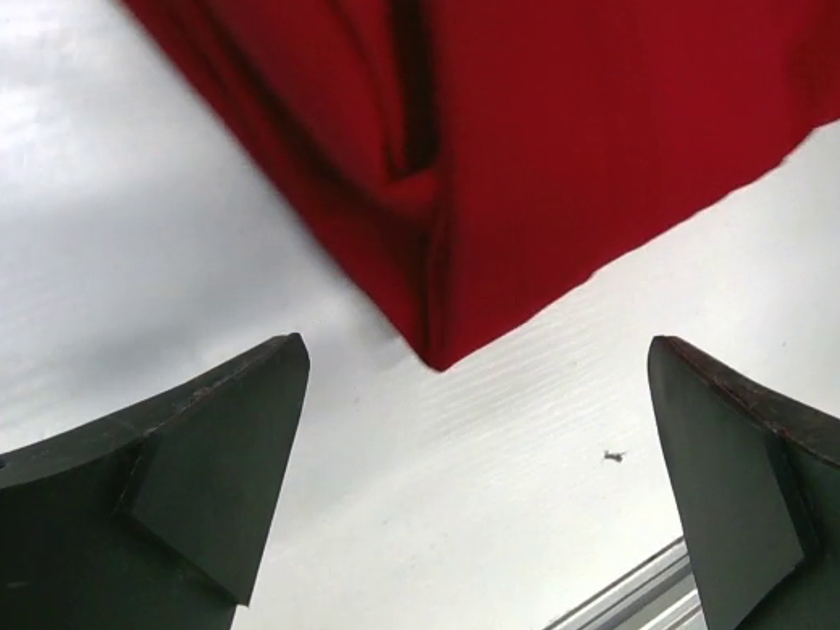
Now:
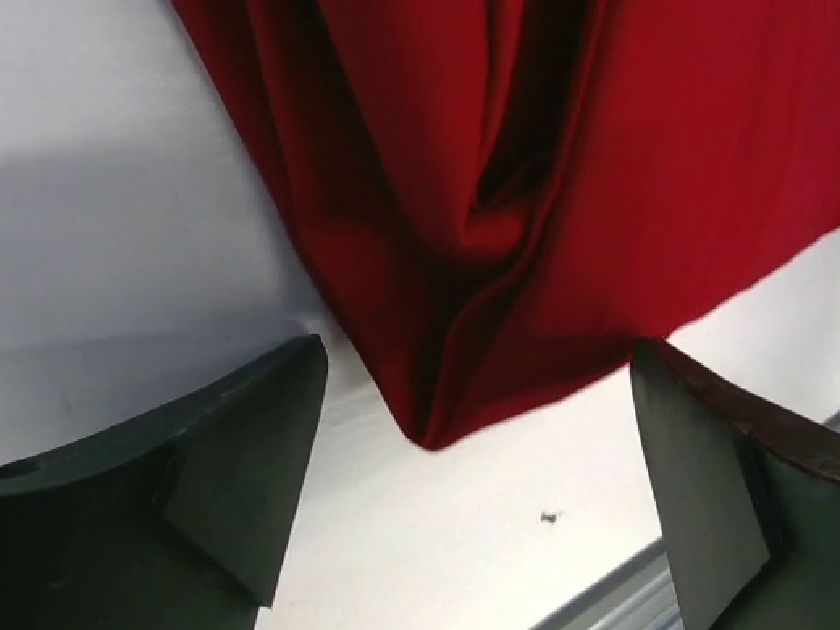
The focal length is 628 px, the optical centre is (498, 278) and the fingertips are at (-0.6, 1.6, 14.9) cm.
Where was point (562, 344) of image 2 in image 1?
[521, 267]
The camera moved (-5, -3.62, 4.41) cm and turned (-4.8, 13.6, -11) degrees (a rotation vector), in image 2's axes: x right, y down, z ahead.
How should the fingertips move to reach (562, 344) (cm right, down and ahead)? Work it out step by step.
Match in image 1: (521, 267)
Lens distortion: small
With the camera's turn undone = (521, 267) rotated by (4.8, -13.6, 11) degrees = (378, 204)
Disparity in x = 378 - 562 = -184 px
Pixels from centre = 378 - 498 = -120 px
Depth = (focal length · move right - pixels from centre · move ahead) / disparity = (628 · (-5) - (-120) · 4.41) / (-184) = (-3140 - (-529.2)) / (-184) = -2610.8 / (-184) = 14.2 cm
Right of the camera = (x - centre x) · depth / focal length = (562 - 498) · 14.2 / 628 = 1.4 cm
Down from the camera = (y - centre y) · depth / focal length = (344 - 278) · 14.2 / 628 = 1.5 cm
From the fingertips = (right, down, depth) - fingertips = (1.4, 1.5, 14.2) - (-0.6, 1.6, 14.9) = (2.0, -0.1, -0.7) cm
Between the fingers? maybe
